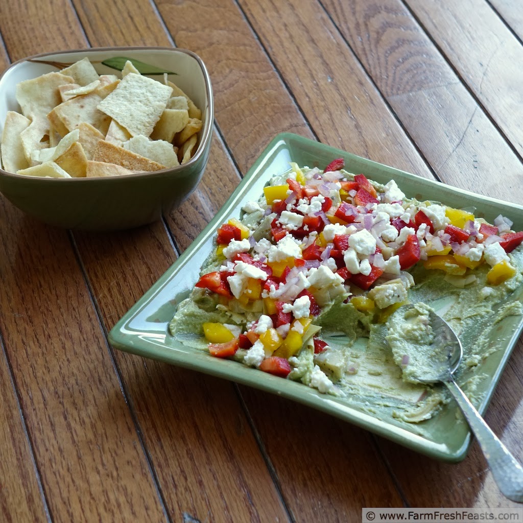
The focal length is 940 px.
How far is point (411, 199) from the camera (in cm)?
57.8
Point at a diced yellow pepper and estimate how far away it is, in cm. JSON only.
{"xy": [445, 264], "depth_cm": 54.3}
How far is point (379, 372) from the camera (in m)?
0.51
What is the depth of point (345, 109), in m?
0.69
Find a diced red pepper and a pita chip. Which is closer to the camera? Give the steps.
Diced red pepper: pixel (214, 283), depth ≈ 53.4 cm
Pita chip: pixel (137, 103), depth ≈ 60.1 cm
Comparison: 53.4 < 60.1
Closer to the camera: diced red pepper
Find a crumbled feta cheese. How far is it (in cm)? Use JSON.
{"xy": [284, 249], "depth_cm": 53.4}
